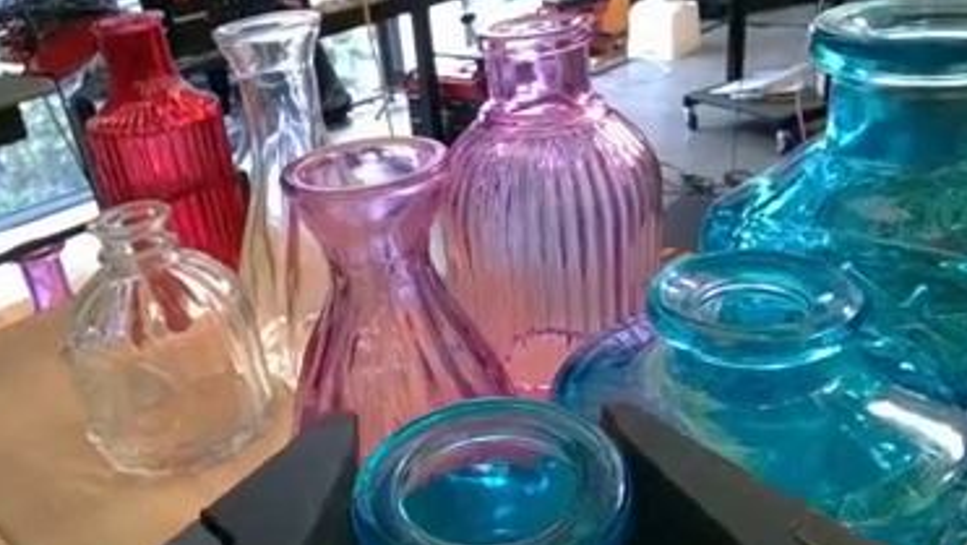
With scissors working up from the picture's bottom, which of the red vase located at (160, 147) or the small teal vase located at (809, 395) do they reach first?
the small teal vase
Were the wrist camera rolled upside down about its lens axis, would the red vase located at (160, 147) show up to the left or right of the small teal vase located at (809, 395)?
right
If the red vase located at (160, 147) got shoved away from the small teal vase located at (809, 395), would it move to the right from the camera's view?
no
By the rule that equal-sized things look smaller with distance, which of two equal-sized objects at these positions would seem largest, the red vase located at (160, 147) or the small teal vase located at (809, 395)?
the small teal vase
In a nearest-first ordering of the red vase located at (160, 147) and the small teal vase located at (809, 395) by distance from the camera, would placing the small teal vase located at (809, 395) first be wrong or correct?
correct
